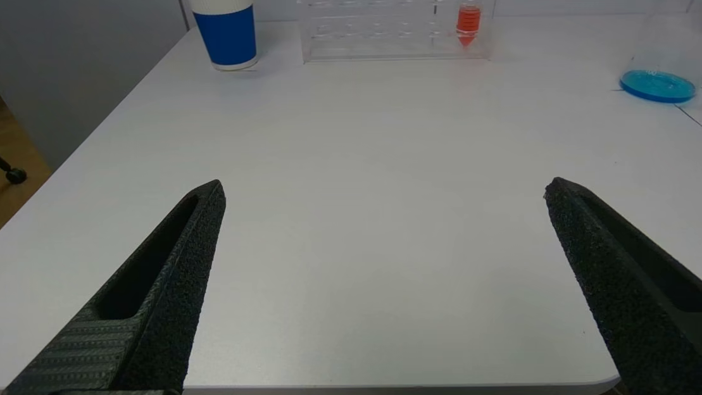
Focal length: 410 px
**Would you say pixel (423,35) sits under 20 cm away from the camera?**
No.

